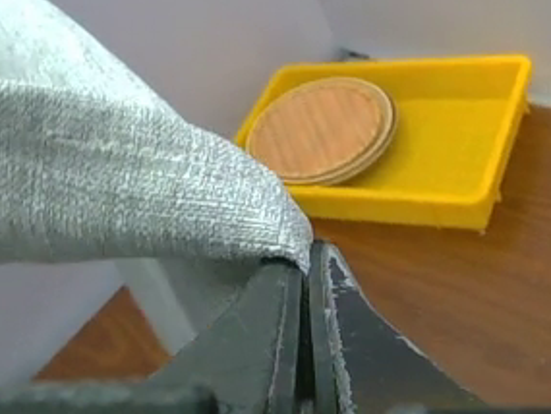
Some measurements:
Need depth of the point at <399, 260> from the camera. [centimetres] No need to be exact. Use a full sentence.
The point at <399, 260> lies at roughly 85 cm from the camera.

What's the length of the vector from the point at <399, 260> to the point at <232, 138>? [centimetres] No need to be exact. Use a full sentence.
The vector from the point at <399, 260> to the point at <232, 138> has a length of 37 cm.

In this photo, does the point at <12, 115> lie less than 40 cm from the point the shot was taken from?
Yes

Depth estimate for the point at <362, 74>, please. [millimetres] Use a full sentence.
In camera coordinates, the point at <362, 74> has a depth of 1042 mm.

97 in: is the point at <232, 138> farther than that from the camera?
No

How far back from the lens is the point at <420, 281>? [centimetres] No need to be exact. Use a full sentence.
The distance between the lens and the point at <420, 281> is 82 cm.

